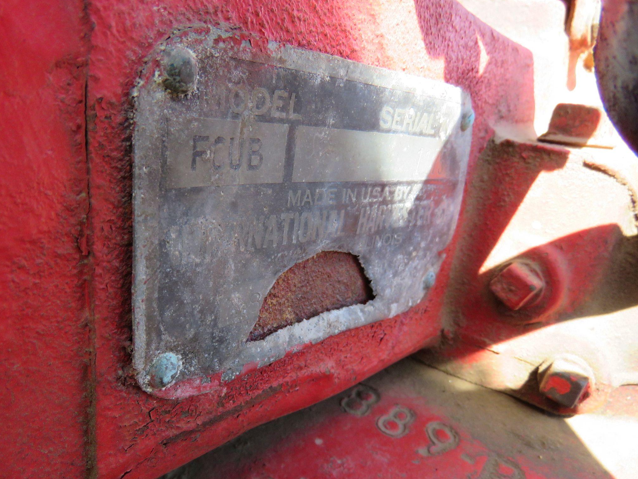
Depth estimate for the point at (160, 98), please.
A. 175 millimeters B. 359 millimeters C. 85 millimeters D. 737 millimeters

C.

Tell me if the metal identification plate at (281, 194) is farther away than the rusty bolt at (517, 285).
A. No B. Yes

A.

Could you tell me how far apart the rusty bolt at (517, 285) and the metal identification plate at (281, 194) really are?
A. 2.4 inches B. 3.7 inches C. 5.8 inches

B.

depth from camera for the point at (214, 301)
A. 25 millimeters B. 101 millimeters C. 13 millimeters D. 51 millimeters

B.

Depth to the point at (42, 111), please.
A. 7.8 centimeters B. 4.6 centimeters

A.

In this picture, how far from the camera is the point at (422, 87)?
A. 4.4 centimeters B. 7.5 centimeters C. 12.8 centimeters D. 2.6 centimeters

C.

